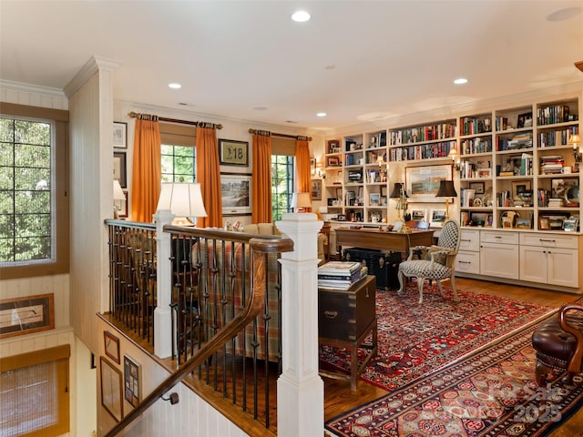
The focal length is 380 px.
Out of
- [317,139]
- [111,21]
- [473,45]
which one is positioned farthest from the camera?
[317,139]

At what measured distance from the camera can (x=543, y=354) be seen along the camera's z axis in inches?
96.0

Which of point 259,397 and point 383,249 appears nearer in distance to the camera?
point 259,397

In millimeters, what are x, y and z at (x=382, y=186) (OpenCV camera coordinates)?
(1857, -663, 7801)

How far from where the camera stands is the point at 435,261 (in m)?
4.98

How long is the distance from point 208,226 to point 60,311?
2461 millimetres

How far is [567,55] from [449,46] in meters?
1.46

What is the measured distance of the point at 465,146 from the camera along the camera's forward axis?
634cm

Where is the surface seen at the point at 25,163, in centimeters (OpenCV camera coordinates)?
(-337, -70, 481)

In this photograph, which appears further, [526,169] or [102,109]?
[526,169]

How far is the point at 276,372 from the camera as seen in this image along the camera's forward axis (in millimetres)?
2693

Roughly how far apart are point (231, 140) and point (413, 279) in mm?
4031

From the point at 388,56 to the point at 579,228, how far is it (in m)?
3.60

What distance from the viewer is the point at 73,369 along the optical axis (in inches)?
199

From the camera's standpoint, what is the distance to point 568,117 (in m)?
5.30

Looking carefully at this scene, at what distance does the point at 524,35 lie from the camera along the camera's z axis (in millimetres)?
3609

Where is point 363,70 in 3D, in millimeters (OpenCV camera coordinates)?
(858, -1754, 4512)

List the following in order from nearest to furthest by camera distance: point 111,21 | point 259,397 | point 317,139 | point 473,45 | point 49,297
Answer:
point 259,397 → point 111,21 → point 473,45 → point 49,297 → point 317,139

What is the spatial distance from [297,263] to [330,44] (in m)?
2.90

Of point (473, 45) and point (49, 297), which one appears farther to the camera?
point (49, 297)

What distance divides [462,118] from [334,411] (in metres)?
5.59

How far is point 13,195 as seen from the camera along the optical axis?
4715mm

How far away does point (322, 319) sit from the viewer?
2.65 meters
